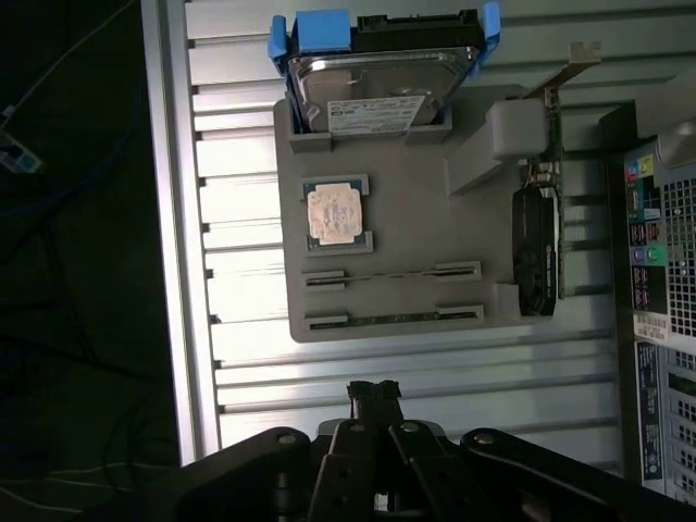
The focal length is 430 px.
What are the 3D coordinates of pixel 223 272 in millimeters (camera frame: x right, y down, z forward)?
(-107, 5, 373)

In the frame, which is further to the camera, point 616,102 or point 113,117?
point 113,117

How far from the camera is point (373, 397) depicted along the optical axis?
5.48 inches

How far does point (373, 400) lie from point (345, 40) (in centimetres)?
17.1

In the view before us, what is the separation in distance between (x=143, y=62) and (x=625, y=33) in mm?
1182

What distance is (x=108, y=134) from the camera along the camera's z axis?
1153 millimetres

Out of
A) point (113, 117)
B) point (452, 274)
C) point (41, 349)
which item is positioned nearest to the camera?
point (452, 274)

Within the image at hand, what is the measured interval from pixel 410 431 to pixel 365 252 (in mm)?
260

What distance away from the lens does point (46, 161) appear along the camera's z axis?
115.6cm

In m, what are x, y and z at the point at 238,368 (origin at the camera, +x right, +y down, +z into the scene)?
(-0.095, 0.089, 0.375)

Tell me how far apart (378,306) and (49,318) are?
116.1 cm

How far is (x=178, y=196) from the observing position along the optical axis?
1.217ft

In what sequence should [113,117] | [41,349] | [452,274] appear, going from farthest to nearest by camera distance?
[113,117] > [41,349] > [452,274]

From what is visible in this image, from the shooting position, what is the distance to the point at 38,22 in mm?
1170

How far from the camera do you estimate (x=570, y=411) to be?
0.374 meters

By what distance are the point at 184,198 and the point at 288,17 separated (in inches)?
7.12

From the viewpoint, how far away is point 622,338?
0.359m

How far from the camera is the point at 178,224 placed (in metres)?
0.370

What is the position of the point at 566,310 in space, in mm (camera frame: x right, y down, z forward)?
(192, 39, 373)

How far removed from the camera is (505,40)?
371mm

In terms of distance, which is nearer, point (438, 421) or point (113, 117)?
point (438, 421)

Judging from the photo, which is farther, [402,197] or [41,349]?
[41,349]

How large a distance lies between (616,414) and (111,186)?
3.996ft
